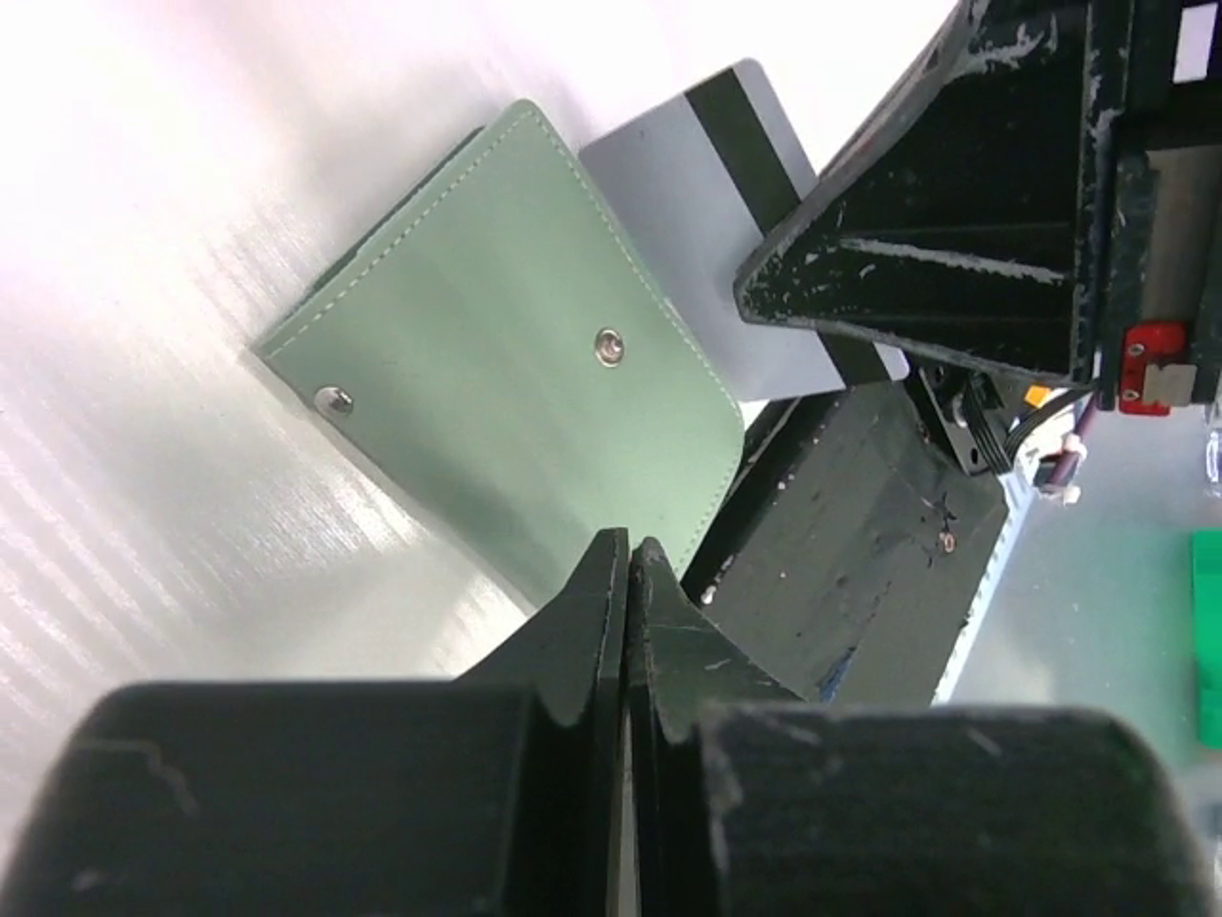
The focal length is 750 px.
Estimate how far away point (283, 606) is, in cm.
13.7
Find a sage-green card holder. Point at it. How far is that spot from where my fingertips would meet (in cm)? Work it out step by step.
Where the fingertips would meet: pixel (625, 556), depth ≈ 14.9 cm
Sage-green card holder: pixel (493, 344), depth ≈ 15.6 cm
Forward = object depth - fingertip depth = 15.6 - 14.9 = 0.7 cm
Right of the fingertips ≈ -2.7 cm
Down from the fingertips ≈ -4.3 cm
Total distance = √(forward² + right² + down²) = √(0.7² + (-2.7)² + (-4.3)²) = 5.1 cm
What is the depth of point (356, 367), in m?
0.14
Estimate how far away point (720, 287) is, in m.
0.19
